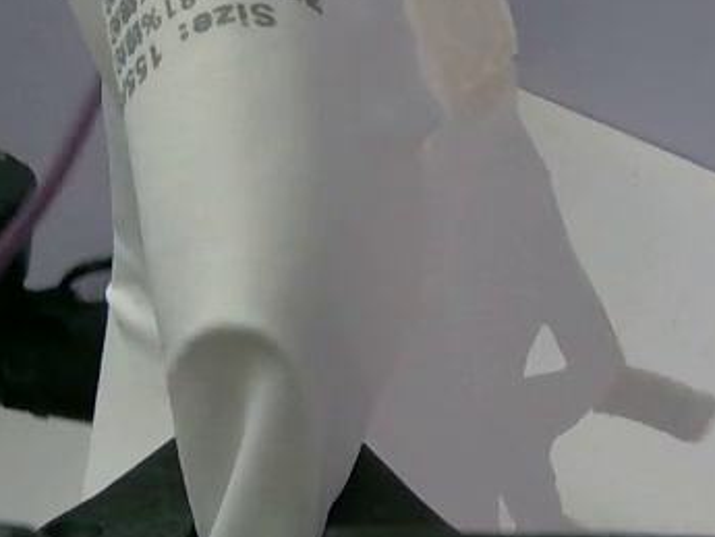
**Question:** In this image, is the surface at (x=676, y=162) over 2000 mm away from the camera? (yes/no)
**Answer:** No

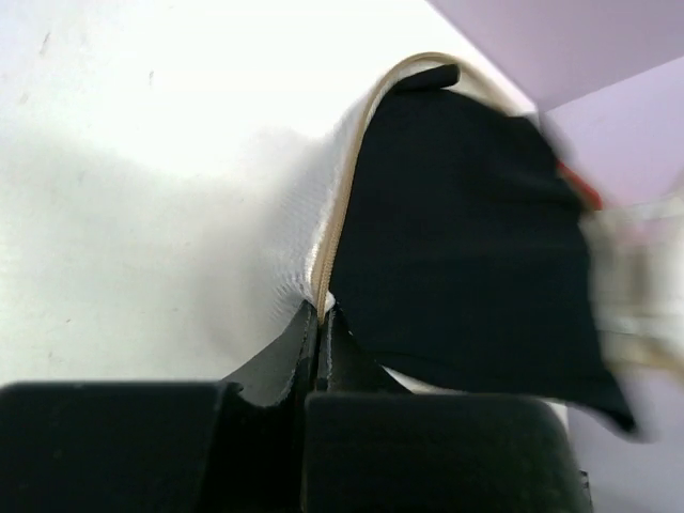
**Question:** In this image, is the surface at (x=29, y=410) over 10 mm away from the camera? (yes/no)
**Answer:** Yes

